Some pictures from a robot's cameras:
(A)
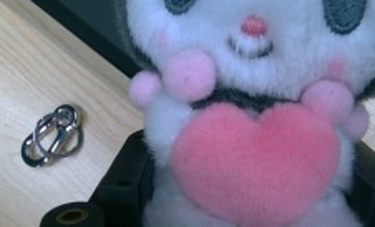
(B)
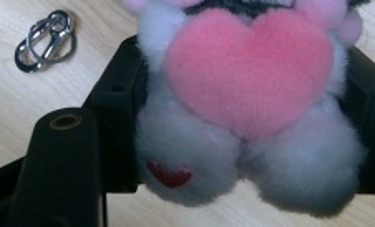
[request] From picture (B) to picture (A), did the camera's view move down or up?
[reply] up
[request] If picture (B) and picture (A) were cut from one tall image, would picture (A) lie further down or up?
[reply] up
